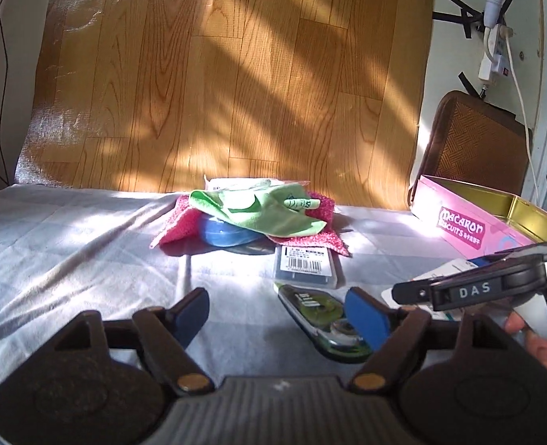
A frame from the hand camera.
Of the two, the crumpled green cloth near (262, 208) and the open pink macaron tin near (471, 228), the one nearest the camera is the crumpled green cloth.
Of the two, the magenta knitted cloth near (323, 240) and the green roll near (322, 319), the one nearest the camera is the green roll.
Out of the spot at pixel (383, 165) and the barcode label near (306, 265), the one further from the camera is the spot at pixel (383, 165).
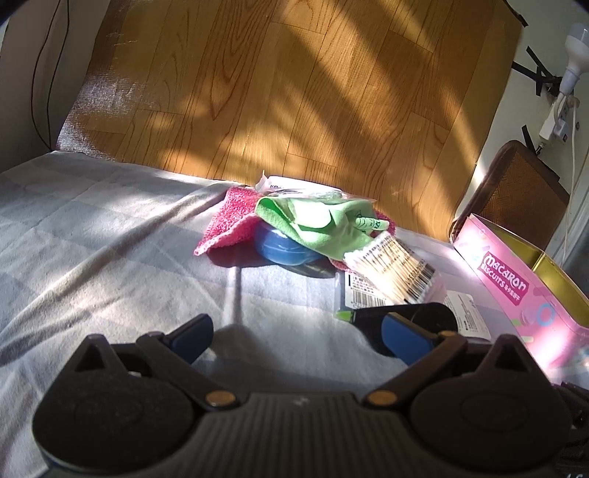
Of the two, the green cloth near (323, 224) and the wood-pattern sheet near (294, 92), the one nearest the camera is the green cloth.
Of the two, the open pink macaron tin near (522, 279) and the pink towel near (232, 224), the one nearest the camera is the pink towel.
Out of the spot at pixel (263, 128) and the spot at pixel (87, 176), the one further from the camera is the spot at pixel (263, 128).
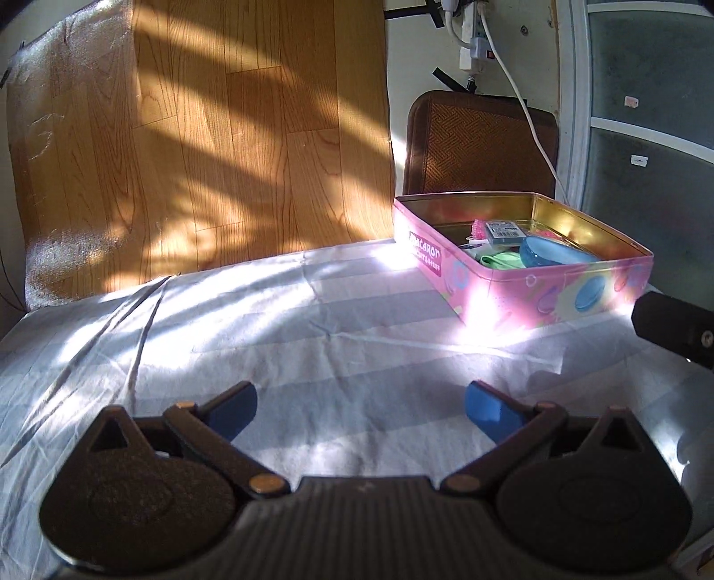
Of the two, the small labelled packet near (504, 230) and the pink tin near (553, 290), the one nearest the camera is the pink tin.
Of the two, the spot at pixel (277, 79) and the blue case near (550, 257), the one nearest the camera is the blue case near (550, 257).
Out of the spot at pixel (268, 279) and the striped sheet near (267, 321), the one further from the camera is the spot at pixel (268, 279).
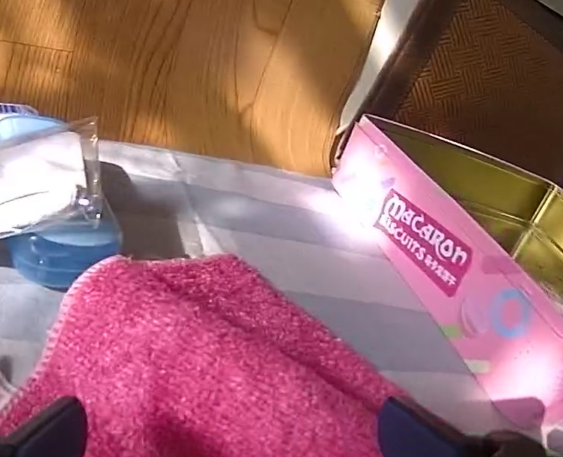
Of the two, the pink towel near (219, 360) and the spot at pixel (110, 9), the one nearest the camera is the pink towel near (219, 360).
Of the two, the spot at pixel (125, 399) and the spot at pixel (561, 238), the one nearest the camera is the spot at pixel (125, 399).
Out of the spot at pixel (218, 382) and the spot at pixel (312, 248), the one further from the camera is the spot at pixel (312, 248).
